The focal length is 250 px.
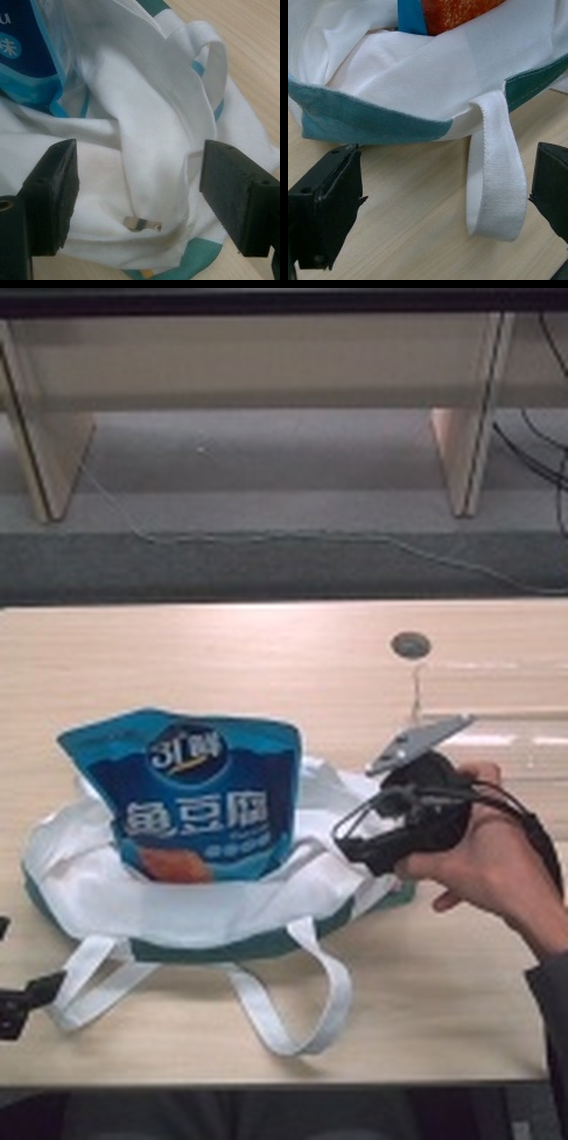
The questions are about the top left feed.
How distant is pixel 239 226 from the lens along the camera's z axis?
7.7 centimetres

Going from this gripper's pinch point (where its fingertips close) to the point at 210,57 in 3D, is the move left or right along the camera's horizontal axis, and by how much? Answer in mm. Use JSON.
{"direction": "right", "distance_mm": 41}

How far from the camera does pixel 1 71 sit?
13.7 cm

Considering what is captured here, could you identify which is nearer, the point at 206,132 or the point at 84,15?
the point at 206,132

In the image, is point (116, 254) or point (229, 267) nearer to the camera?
point (116, 254)

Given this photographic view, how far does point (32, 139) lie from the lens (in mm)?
147

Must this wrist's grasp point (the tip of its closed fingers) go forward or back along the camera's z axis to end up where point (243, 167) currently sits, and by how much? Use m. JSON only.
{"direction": "back", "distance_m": 0.034}

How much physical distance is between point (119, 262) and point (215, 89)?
117 mm

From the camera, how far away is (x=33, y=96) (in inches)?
6.06

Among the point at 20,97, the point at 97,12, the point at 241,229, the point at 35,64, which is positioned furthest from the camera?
the point at 97,12

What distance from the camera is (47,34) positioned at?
124 mm

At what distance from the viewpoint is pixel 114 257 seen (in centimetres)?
13.5

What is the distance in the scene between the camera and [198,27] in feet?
0.489

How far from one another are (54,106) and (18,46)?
0.049 m

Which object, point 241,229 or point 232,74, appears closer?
point 241,229

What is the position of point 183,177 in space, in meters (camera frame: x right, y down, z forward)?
(0.022, 0.019, 0.131)

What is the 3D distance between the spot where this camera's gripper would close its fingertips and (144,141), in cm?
5.0

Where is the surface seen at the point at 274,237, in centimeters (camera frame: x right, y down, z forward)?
(3.6, 2.7, 7.2)

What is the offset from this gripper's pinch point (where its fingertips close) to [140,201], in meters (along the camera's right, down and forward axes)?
(0.002, 0.031, 0.043)

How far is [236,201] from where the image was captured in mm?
79

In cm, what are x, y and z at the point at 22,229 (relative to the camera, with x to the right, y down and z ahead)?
(-2.7, 2.0, 5.5)

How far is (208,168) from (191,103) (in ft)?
0.256

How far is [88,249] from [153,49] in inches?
5.20

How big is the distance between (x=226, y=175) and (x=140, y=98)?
0.105 m

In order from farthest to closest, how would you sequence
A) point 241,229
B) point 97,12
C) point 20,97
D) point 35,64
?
point 97,12
point 20,97
point 35,64
point 241,229

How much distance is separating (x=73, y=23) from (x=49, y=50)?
0.090 metres

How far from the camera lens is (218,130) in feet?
0.613
